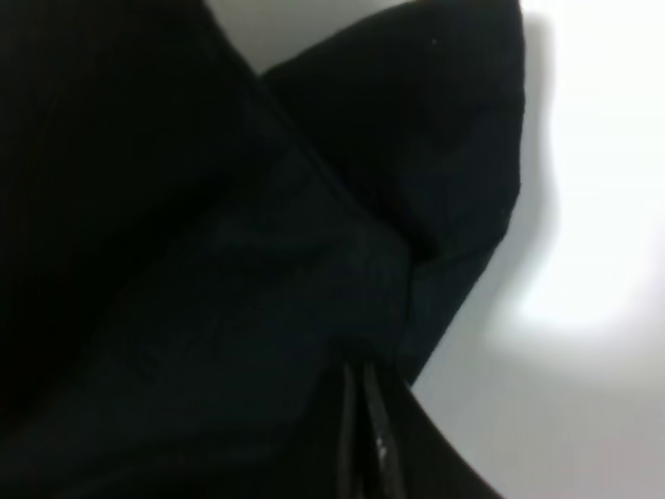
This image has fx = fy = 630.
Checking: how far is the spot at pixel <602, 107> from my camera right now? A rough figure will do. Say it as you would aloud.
One hundred sixty-seven millimetres.
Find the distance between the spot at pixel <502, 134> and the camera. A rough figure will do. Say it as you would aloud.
One hundred seventy-one millimetres.
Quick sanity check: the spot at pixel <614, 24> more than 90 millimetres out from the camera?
Yes.
